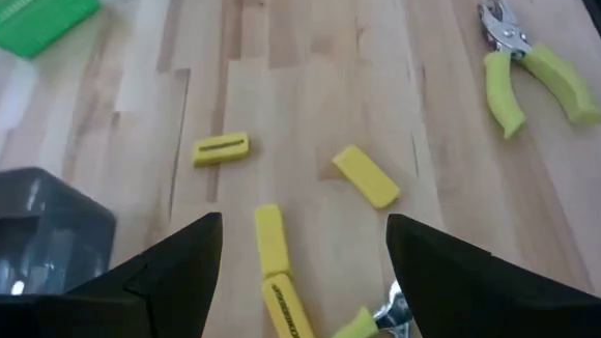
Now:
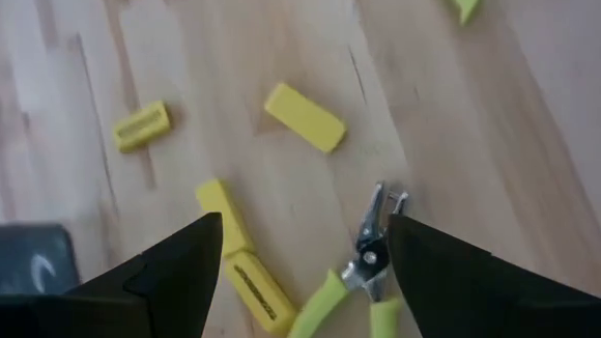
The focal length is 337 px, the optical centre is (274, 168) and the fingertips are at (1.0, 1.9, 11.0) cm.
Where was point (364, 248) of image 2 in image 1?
[397, 295]
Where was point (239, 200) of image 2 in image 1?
[290, 230]
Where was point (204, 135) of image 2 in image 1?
[273, 169]
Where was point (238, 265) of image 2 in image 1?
[276, 286]
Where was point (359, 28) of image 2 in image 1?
[422, 124]
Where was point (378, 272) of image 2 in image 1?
[407, 319]
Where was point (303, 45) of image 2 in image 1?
[374, 124]
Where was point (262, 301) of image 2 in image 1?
[291, 324]
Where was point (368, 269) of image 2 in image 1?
[399, 314]
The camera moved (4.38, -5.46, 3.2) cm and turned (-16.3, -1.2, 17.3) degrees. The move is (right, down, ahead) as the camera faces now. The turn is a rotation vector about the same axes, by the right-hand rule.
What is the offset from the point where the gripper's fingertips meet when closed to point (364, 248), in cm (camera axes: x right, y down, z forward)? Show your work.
Same point in image 1: (397, 295)
Lens distortion: small
With the camera's turn undone = (397, 295) rotated by (16.3, 1.2, -17.3) degrees = (416, 155)
Parallax in y = 155 - 248 = -93 px
Pixels from centre = 155 - 168 = -13 px
Depth = (focal length * move down - pixels from centre * move ahead) / parallax = (337 * (-5.46) - (-13) * 3.2) / (-93) = (-1840.02 - (-41.6)) / (-93) = -1798.42 / (-93) = 19.3 cm
Right of the camera = (x - centre x) * depth / focal length = (364 - 274) * 19.3 / 337 = 5.2 cm
Down from the camera = (y - centre y) * depth / focal length = (248 - 168) * 19.3 / 337 = 4.6 cm
Offset = (right, down, depth) - fingertips = (5.2, 4.6, 19.3) - (1.0, 1.9, 11.0) = (4.2, 2.7, 8.3) cm
If I closed now, would that point be between the fingertips? no
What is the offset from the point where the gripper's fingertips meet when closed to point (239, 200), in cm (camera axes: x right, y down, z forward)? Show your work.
Same point in image 1: (290, 230)
Lens distortion: small
With the camera's turn undone = (290, 230) rotated by (16.3, 1.2, -17.3) degrees = (300, 126)
Parallax in y = 126 - 200 = -74 px
Pixels from centre = 126 - 168 = -42 px
Depth = (focal length * move down - pixels from centre * move ahead) / parallax = (337 * (-5.46) - (-42) * 3.2) / (-74) = (-1840.02 - (-134.4)) / (-74) = -1705.62 / (-74) = 23.0 cm
Right of the camera = (x - centre x) * depth / focal length = (239 - 274) * 23.0 / 337 = -2.4 cm
Down from the camera = (y - centre y) * depth / focal length = (200 - 168) * 23.0 / 337 = 2.2 cm
Offset = (right, down, depth) - fingertips = (-2.4, 2.2, 23.0) - (1.0, 1.9, 11.0) = (-3.4, 0.3, 12.0) cm
If I closed now, would that point be between the fingertips? no
